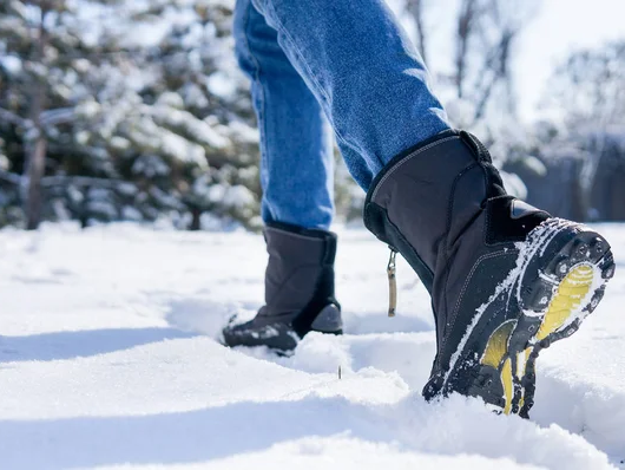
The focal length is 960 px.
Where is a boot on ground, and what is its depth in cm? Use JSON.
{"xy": [293, 291], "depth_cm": 170.0}
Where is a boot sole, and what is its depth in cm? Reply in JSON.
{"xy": [543, 309], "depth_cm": 113.0}
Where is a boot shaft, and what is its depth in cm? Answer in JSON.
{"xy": [431, 197], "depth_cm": 120.5}
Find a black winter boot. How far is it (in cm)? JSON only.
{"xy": [485, 268], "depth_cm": 116.7}
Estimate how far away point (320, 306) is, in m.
1.712
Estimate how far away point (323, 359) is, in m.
1.499
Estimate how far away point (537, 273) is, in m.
1.122
